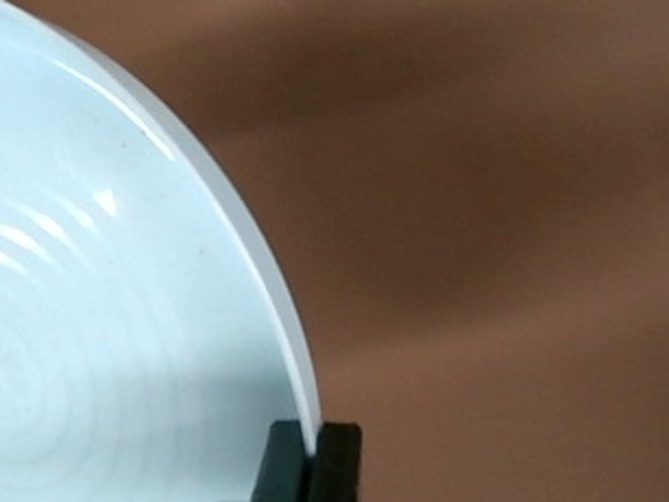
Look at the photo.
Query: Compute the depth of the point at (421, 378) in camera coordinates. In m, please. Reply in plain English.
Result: The estimated depth of the point at (421, 378) from the camera is 0.508 m.
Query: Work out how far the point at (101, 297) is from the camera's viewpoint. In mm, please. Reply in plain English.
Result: The distance from the camera to the point at (101, 297) is 179 mm.
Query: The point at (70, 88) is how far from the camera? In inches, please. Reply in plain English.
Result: Looking through the camera, the point at (70, 88) is about 6.4 in away.
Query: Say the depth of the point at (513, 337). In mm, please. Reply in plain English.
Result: The depth of the point at (513, 337) is 481 mm.
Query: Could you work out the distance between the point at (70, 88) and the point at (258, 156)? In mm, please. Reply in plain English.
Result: distance from the point at (70, 88) to the point at (258, 156) is roughly 320 mm
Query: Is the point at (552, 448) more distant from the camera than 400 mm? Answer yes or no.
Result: Yes
